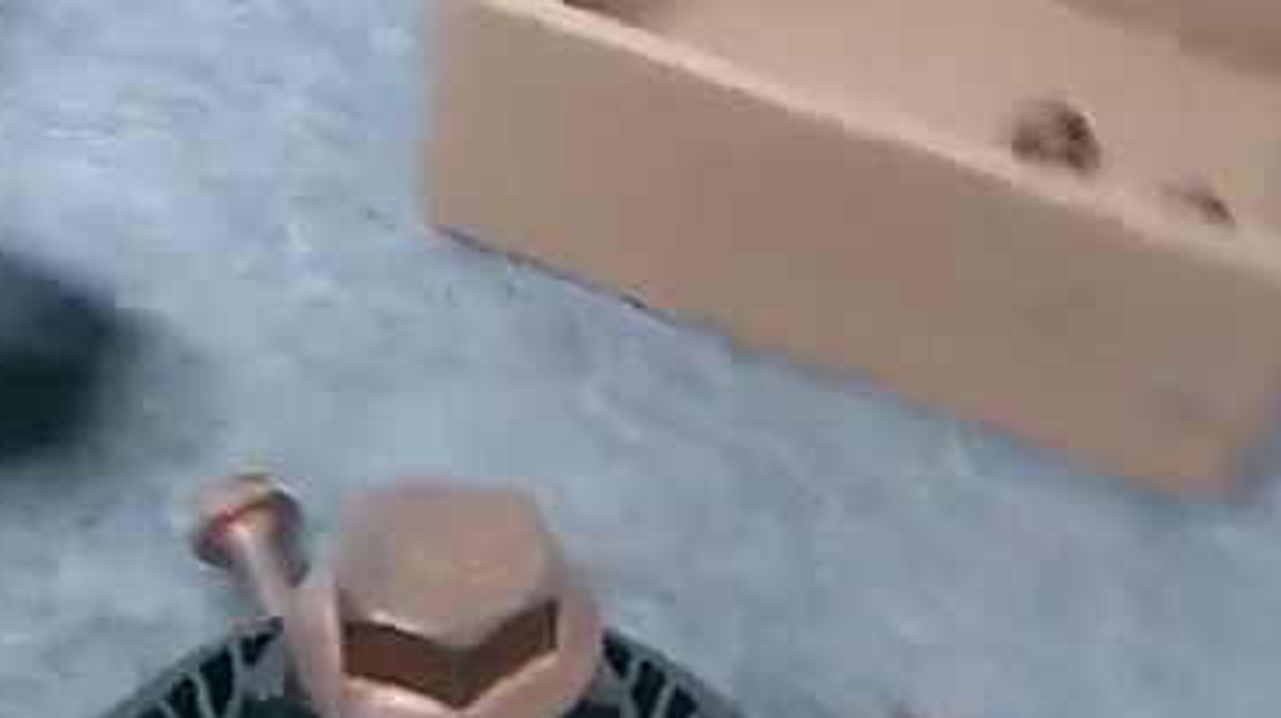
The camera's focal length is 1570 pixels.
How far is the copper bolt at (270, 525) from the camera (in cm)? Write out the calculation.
True size ≈ 1.7 cm
Edge pixels: (233, 568), (293, 500)
Size in the image = √((293 − 233)² + (568 − 500)²) = 91 px
Depth = focal length × true size ÷ size in the image = 1570 × 1.7 ÷ 91 = 29.3 cm
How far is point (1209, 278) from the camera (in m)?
0.292
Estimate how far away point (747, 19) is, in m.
0.437
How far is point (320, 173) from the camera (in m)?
0.378
